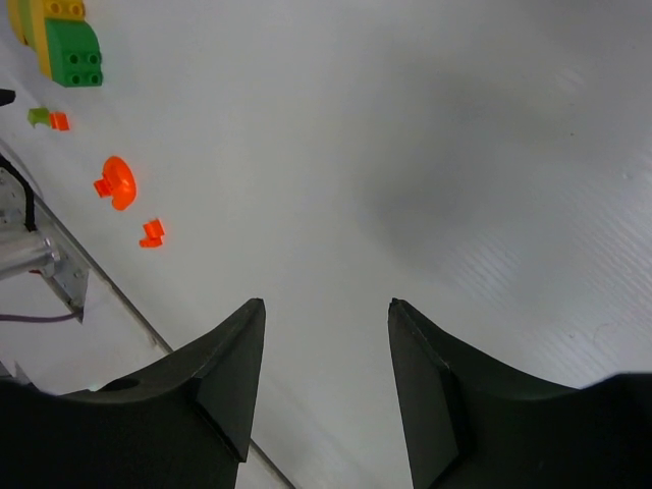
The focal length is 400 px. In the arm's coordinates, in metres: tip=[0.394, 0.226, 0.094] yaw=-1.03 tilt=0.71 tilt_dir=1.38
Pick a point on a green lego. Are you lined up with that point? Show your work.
Green lego: at (75, 58)
Going straight down, the gripper lands at: (427, 224)
Offset right in the image ~ -0.302 m
Offset up in the image ~ 0.095 m
Image right, in the arm's axes = (cos(yaw), sin(yaw)) = (cos(-1.03), sin(-1.03)) = (0.515, -0.857)
Image up, in the arm's axes = (-sin(yaw), cos(yaw)) = (0.857, 0.515)
Move = offset right * image right + offset up * image up = -0.302 * (0.515, -0.857) + 0.095 * (0.857, 0.515) = (-0.074, 0.308) m
Target = tip + move = (0.394, 0.226) + (-0.074, 0.308) = (0.320, 0.534) m
Distance to move = sqrt((-0.074)**2 + 0.308**2) = 0.317 m
Lined up (within 0.02 m)? 0.317 >= 0.02, so no
